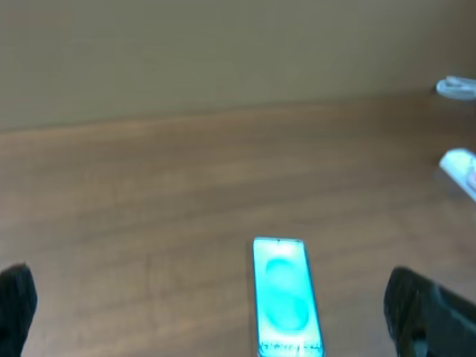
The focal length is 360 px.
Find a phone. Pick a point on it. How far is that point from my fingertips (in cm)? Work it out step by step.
Where the fingertips would meet: at (212, 285), depth ≈ 9.5 cm
Phone: at (285, 302), depth ≈ 40.7 cm
Ahead = object depth − fingertip depth = 40.7 − 9.5 = 31.2 cm
Right of the fingertips ≈ 8.0 cm
Down from the fingertips ≈ 13.0 cm
Straight-line distance = √(ahead² + right² + down²) = √(31.2² + 8.0² + 13.0²) = 34.7 cm
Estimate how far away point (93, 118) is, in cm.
60.9
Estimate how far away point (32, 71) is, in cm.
52.4
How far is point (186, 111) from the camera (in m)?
0.660
